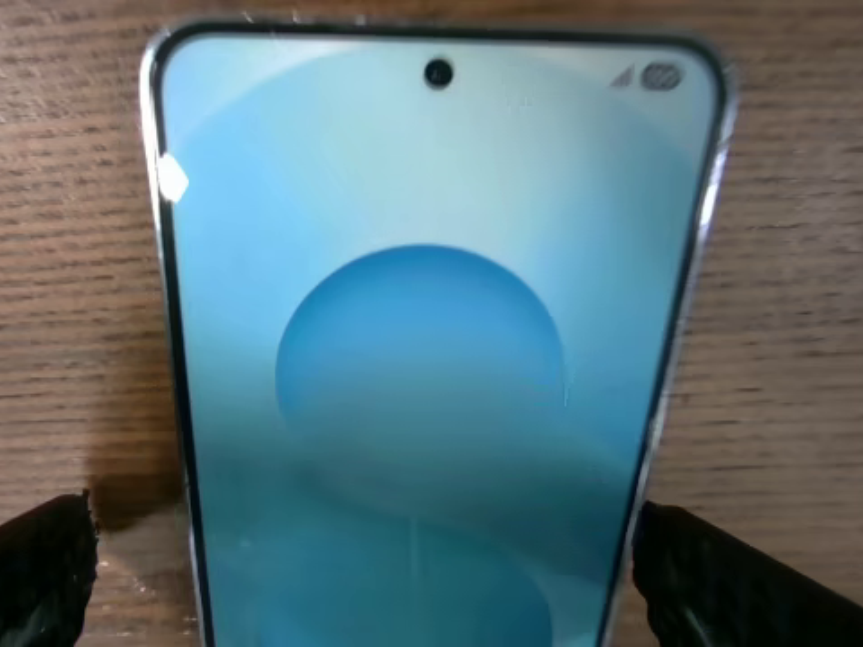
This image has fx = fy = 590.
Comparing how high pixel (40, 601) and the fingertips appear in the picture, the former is lower.
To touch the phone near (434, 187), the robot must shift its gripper 0.3 inches right, 2.2 inches up and 0.2 inches forward.
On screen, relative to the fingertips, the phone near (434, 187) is higher.
